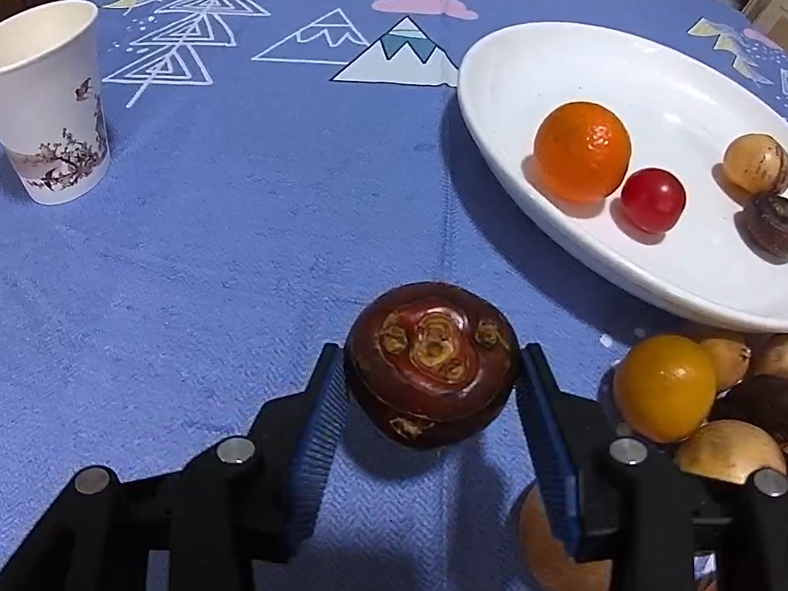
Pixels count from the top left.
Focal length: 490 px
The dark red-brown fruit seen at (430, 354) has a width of 40 millimetres.
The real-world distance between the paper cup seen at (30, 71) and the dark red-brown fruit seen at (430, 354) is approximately 189 millimetres.
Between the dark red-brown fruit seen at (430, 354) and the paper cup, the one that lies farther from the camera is the paper cup.
